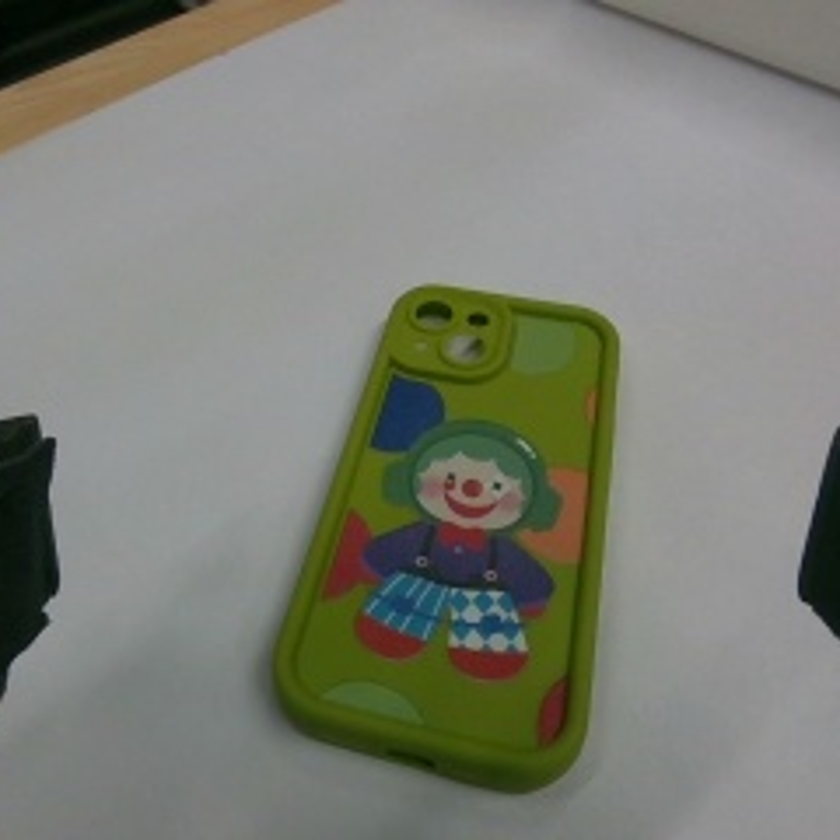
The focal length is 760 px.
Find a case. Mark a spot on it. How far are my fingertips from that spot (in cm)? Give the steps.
Where the fingertips would meet: pixel (421, 471), depth ≈ 11.4 cm
Case: pixel (456, 526), depth ≈ 20.5 cm
Ahead = object depth − fingertip depth = 20.5 − 11.4 = 9.1 cm
Right of the fingertips ≈ 1.7 cm
Down from the fingertips ≈ 2.1 cm
Straight-line distance = √(ahead² + right² + down²) = √(9.1² + 1.7² + 2.1²) = 9.5 cm
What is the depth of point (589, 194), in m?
0.308
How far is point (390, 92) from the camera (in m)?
0.364
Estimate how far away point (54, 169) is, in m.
0.338
